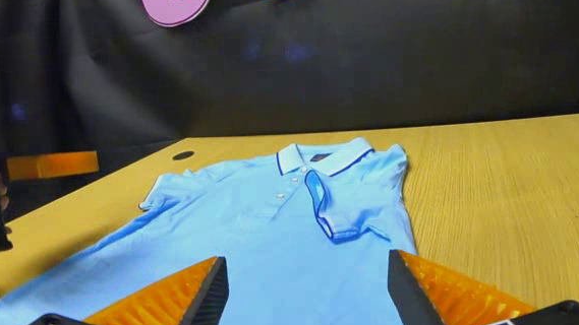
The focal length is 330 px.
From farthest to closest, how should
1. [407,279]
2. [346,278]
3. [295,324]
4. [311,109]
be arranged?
1. [311,109]
2. [346,278]
3. [295,324]
4. [407,279]

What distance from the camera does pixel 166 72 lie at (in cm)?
79.7

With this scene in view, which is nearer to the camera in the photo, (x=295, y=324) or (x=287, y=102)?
(x=295, y=324)

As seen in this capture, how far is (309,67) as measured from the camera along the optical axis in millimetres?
650

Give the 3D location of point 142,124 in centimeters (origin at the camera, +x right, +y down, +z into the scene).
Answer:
(-44.9, -11.9, 91.3)

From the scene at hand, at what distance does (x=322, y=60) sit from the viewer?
2.073 feet

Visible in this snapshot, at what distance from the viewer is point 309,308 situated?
0.242m

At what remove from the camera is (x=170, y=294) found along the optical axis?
11.0 centimetres

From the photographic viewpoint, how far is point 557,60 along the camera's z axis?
0.424 metres

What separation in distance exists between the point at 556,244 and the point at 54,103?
3.984ft

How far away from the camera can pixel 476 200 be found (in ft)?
1.044

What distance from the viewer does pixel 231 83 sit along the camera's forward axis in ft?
2.433

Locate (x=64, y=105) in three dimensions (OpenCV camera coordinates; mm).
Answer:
(-757, -185, 877)

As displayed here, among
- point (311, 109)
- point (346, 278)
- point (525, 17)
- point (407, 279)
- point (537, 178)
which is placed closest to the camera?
point (407, 279)

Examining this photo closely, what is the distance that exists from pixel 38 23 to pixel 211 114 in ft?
2.328

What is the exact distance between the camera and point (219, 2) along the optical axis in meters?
0.640

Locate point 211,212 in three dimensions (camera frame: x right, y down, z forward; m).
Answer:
(-0.107, 0.080, 0.431)

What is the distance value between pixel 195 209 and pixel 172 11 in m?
0.575

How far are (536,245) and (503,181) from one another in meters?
0.136

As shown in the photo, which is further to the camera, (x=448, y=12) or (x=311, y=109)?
(x=311, y=109)

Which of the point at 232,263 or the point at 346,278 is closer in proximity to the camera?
the point at 346,278

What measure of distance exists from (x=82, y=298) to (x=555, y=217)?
503mm

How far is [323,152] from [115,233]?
0.384m
